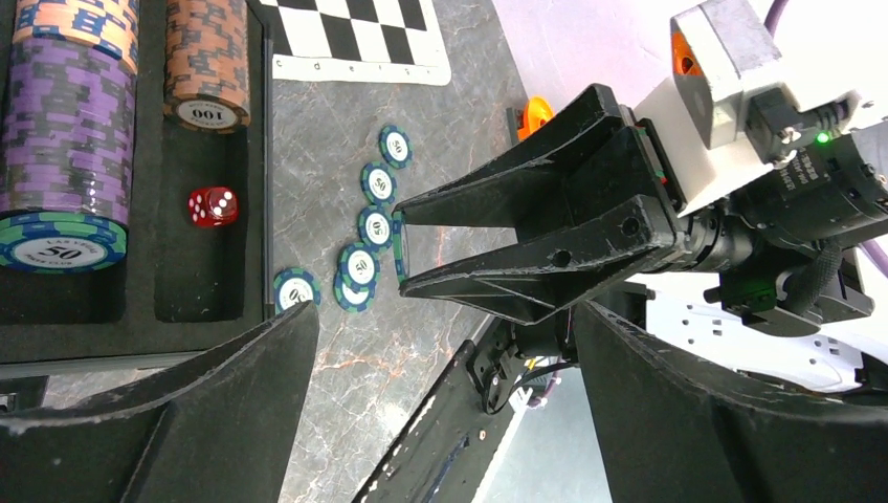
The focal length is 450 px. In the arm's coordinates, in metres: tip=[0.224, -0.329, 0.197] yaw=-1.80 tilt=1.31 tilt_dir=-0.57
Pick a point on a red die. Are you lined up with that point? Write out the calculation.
Red die: pixel (211, 201)
Going straight down, the gripper lands at: (201, 339)
Gap right in the image ≈ -0.027 m, ignoring height (the point only appears right of the landing spot because of the viewpoint)
Gap up in the image ≈ 0.063 m
Image right, in the arm's axes = (cos(yaw), sin(yaw)) = (cos(-1.80), sin(-1.80)) = (-0.227, -0.974)
Image up, in the arm's axes = (-sin(yaw), cos(yaw)) = (0.974, -0.227)
Move = gap right × image right + gap up × image up = -0.027 × (-0.227, -0.974) + 0.063 × (0.974, -0.227) = (0.067, 0.012) m
Target = tip + move = (0.224, -0.329) + (0.067, 0.012) = (0.291, -0.317) m
Distance to move = √(0.067² + 0.012²) = 0.068 m
Lined up (within 0.02 m)? 0.068 ≥ 0.02, so no
